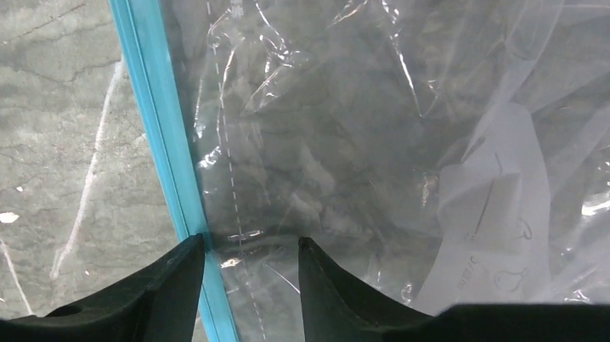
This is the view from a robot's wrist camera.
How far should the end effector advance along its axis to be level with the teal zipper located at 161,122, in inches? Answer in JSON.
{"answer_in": 0.8}
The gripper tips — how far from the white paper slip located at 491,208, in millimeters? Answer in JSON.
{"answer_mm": 98}
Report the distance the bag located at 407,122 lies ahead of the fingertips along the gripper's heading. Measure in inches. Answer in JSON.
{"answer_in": 0.9}
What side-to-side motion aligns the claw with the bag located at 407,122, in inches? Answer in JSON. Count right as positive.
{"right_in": 2.2}
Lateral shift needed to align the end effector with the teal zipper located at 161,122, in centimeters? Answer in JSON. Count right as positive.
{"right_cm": -3.0}
